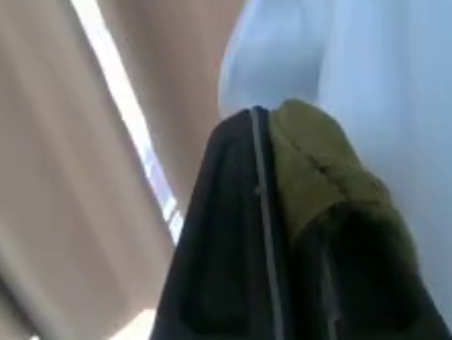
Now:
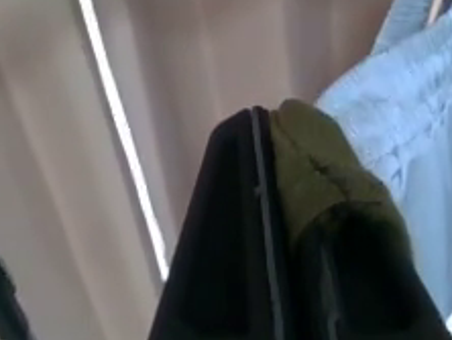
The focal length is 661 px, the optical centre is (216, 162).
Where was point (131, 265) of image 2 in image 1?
[113, 167]
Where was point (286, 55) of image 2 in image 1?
out of view
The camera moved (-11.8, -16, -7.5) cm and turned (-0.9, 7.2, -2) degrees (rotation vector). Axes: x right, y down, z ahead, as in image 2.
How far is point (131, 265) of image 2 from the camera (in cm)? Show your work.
Same point in image 1: (113, 167)
Lens distortion: small
With the camera's turn undone = (113, 167) rotated by (0.9, -7.2, 2) degrees = (26, 151)
Shift in y = 151 - 265 = -114 px
Pixels from centre = 151 - 162 = -11 px
Depth = (focal length * move down - pixels from centre * move ahead) / shift = (661 * (-16) - (-11) * (-7.5)) / (-114) = (-10576 - 82.5) / (-114) = -10658.5 / (-114) = 93.5 cm
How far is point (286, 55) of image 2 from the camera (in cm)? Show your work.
Same point in image 1: out of view, so can't triangulate
Depth ≈ 73.6 cm
